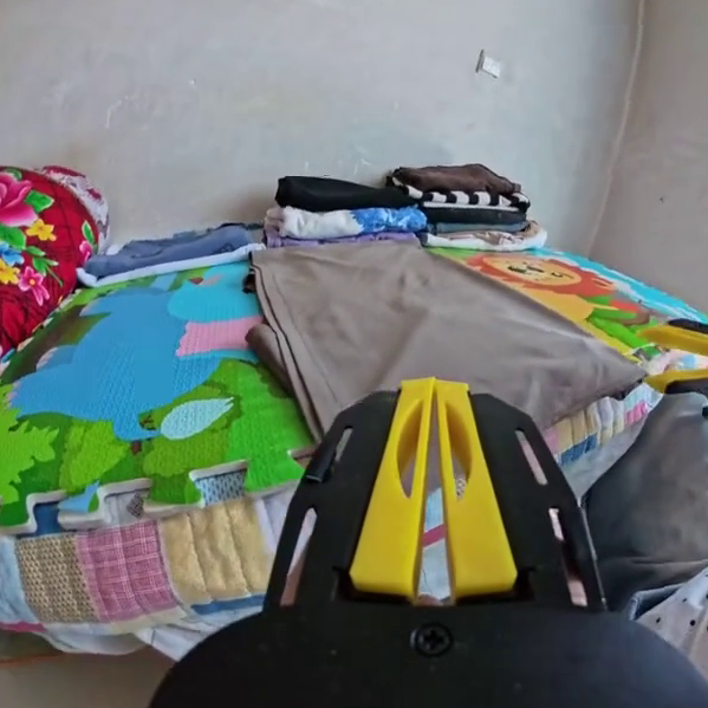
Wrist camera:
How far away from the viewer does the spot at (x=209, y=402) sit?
33.2 cm.
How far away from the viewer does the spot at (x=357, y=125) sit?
111.3 cm.
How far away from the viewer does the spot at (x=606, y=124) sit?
132.3 cm.
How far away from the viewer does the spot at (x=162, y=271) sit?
72.7 cm.
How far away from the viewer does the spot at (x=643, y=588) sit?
28.3 cm.
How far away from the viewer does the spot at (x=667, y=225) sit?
124.4 cm.
